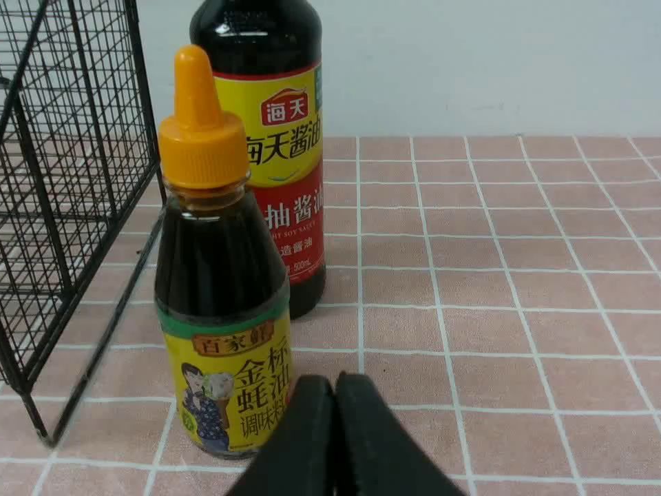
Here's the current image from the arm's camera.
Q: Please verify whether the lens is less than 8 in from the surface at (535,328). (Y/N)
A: N
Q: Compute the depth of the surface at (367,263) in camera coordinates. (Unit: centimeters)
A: It's 42.2 cm away.
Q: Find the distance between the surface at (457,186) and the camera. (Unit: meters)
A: Looks like 0.506 m.
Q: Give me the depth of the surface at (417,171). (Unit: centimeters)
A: Depth: 52.8 cm.
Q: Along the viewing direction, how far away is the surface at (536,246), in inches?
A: Approximately 17.0 in.
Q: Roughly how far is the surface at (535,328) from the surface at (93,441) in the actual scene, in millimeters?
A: 248 mm or so.
